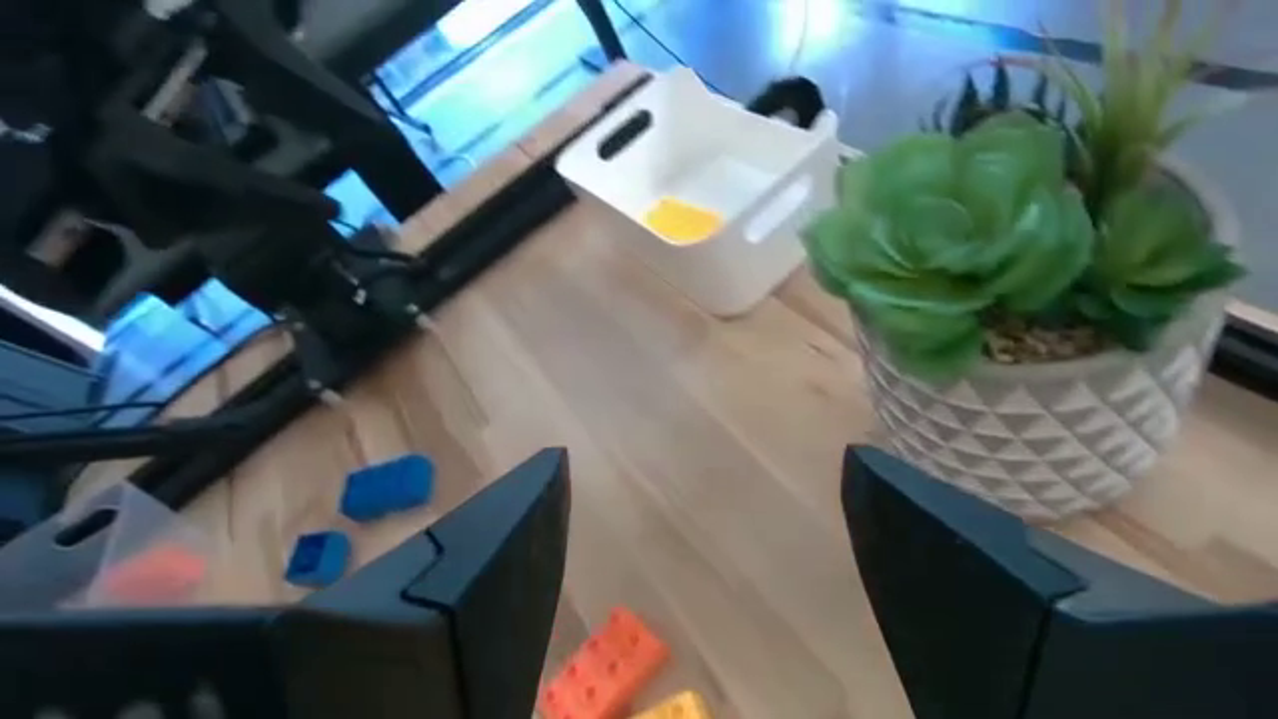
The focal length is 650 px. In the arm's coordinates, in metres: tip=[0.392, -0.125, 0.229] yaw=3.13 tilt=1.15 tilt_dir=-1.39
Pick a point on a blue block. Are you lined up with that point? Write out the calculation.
Blue block: pixel (392, 486)
Spot straight below the gripper: below the image
Offset right in the image ≈ -0.303 m
Offset up in the image ≈ 0.188 m
Image right, in the arm's axes = (cos(yaw), sin(yaw)) = (cos(3.13), sin(3.13)) = (-1.000, 0.012)
Image up, in the arm's axes = (-sin(yaw), cos(yaw)) = (-0.012, -1.000)
Move = offset right · image right + offset up · image up = -0.303 · (-1.000, 0.012) + 0.188 · (-0.012, -1.000) = (0.301, -0.192) m
Target = tip + move = (0.392, -0.125) + (0.301, -0.192) = (0.693, -0.317) m
Distance to move = √(0.301² + (-0.192)²) = 0.357 m
Lined up (within 0.02 m)? 0.357 ≥ 0.02, so no
